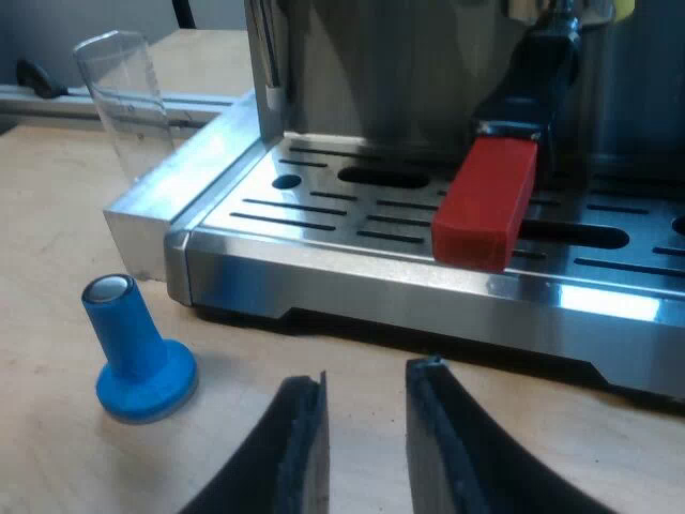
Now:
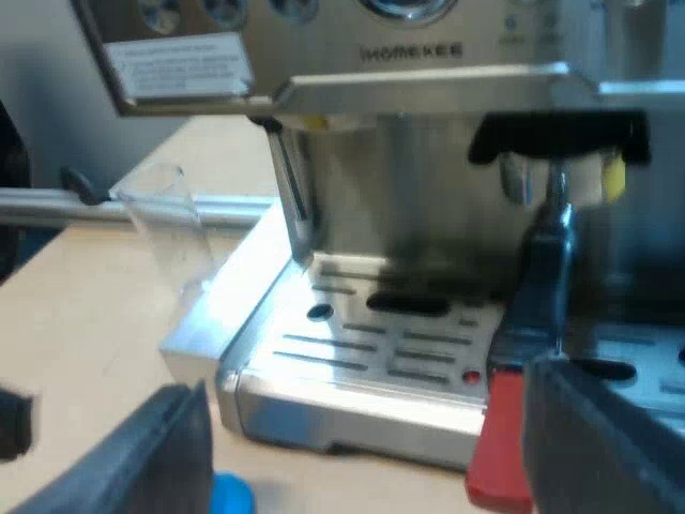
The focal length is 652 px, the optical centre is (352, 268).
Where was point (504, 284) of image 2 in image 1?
hidden
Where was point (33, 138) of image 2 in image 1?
out of view
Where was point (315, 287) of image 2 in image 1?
[283, 160]
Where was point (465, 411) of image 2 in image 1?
[441, 269]
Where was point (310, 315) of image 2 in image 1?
[276, 183]
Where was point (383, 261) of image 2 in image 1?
[359, 141]
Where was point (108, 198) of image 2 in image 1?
[68, 92]
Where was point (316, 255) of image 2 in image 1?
[286, 134]
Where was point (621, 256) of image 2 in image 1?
[616, 131]
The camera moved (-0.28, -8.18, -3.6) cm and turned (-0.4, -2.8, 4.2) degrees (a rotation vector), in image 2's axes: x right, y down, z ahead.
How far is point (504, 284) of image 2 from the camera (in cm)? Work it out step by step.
Same point in image 1: hidden, so can't triangulate
Depth by eye ≈ 41.8 cm
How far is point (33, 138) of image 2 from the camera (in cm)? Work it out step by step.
Same point in image 1: out of view, so can't triangulate
Depth by eye ≈ 156.3 cm
